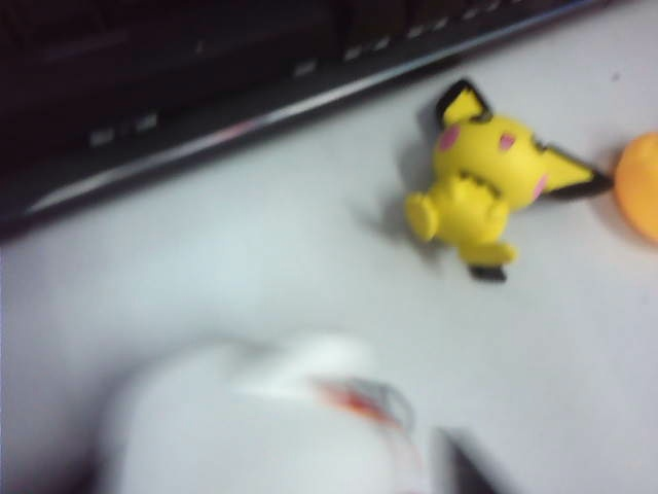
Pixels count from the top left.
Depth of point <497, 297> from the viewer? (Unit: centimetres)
13.8

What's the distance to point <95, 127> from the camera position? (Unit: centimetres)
9.6

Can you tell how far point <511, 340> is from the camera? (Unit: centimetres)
13.4

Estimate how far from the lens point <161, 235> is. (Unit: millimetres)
116

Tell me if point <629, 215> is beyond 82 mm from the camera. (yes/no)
Yes.

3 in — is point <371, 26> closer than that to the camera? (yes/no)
No.

